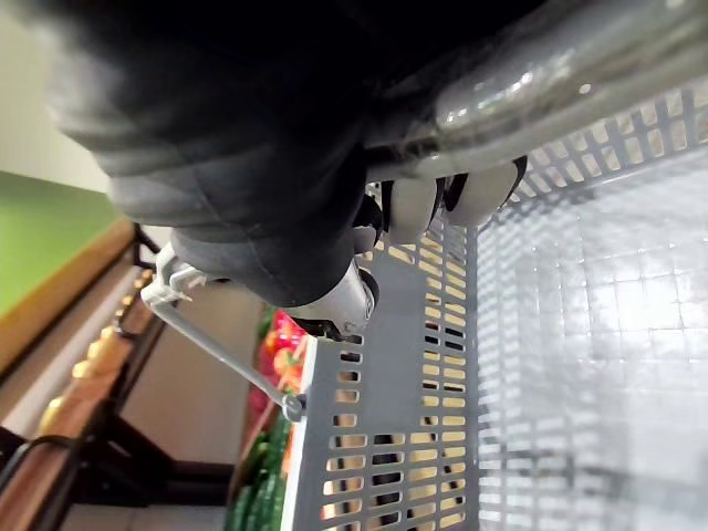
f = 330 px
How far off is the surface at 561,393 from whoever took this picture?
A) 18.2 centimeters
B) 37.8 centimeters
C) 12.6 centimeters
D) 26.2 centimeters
D) 26.2 centimeters
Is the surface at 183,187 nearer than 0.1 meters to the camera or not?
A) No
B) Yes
B) Yes
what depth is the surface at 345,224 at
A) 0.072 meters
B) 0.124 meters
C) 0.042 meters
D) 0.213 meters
A) 0.072 meters
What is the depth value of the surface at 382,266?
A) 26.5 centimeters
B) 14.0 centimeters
A) 26.5 centimeters
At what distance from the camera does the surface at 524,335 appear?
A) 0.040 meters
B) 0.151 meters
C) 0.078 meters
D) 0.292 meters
D) 0.292 meters
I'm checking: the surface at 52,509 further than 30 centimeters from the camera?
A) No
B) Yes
B) Yes
